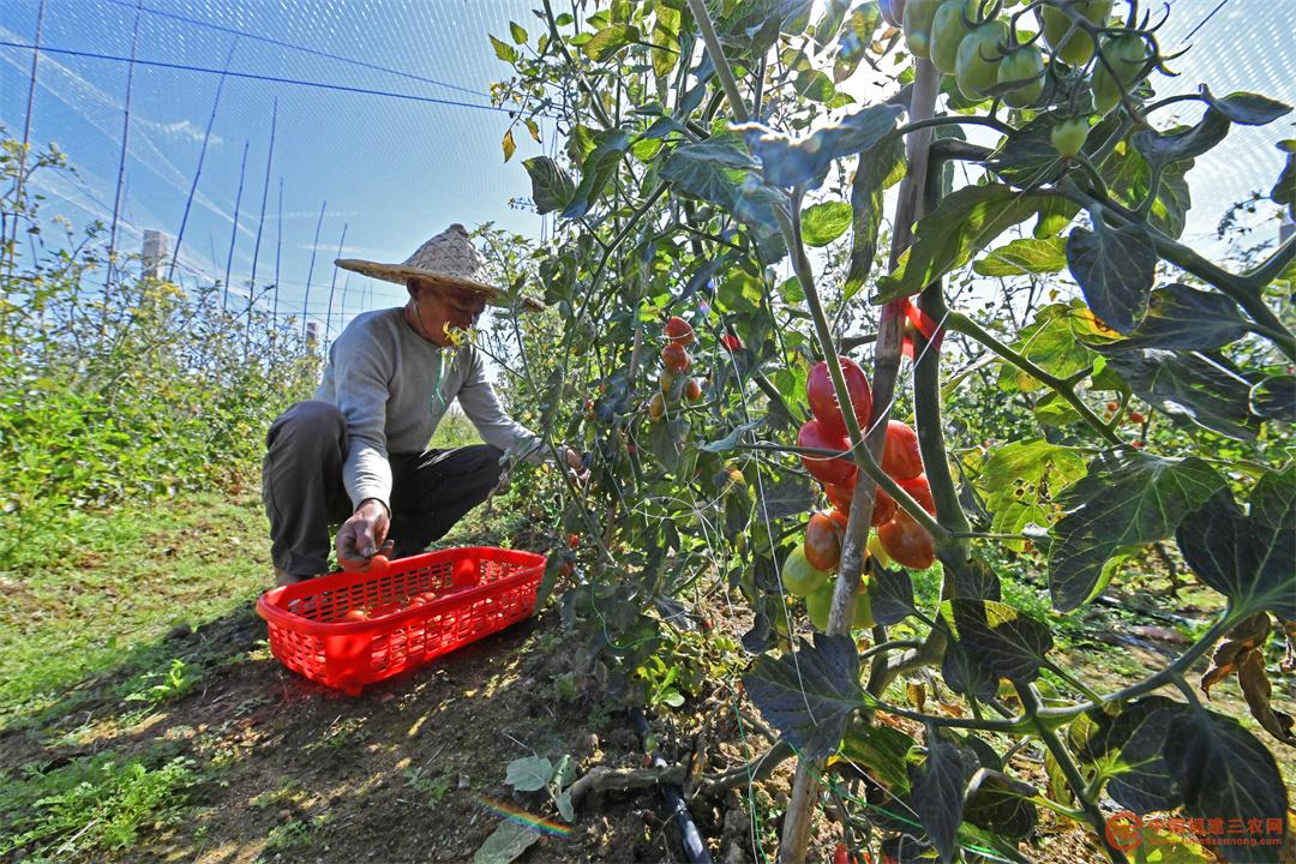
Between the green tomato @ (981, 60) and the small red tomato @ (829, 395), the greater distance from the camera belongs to the small red tomato.
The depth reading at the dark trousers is 127 centimetres.
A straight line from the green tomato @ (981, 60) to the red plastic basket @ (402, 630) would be 92 centimetres long.
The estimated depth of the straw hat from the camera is 119 centimetres.
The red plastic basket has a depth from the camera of 97 centimetres.
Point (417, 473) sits 144 centimetres from the camera.
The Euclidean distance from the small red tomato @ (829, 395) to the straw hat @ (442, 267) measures 89 centimetres.
